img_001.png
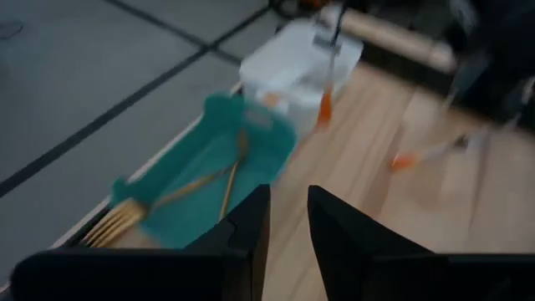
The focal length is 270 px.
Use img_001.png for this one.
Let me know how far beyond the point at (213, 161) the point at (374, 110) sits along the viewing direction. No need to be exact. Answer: Roughly 10 cm
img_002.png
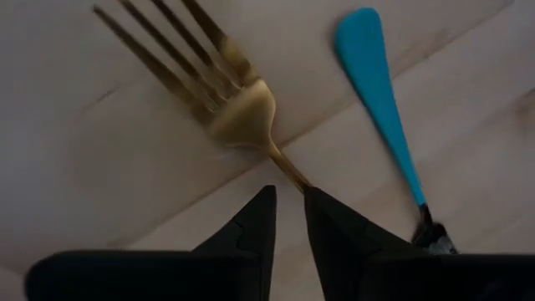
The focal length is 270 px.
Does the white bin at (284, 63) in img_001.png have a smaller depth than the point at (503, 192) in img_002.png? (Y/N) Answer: N
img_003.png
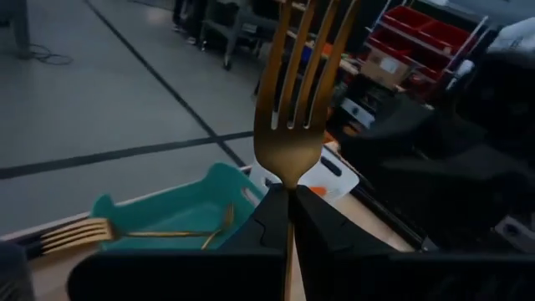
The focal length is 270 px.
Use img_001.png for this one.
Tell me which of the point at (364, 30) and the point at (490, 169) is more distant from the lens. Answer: The point at (364, 30)
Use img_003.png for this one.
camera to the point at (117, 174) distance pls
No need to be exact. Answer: Roughly 147 cm
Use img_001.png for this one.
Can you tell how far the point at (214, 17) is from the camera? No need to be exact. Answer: Roughly 221 cm
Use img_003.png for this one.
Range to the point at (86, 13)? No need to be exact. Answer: Roughly 309 cm
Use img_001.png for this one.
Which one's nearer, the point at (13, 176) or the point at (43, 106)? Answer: The point at (13, 176)
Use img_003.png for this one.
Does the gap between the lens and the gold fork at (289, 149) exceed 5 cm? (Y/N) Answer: Y
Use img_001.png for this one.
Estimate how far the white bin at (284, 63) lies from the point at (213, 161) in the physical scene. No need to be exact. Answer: Roughly 25 cm
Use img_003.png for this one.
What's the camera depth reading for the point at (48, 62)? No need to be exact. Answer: Roughly 203 cm
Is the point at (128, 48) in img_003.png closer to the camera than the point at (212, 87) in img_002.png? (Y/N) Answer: N
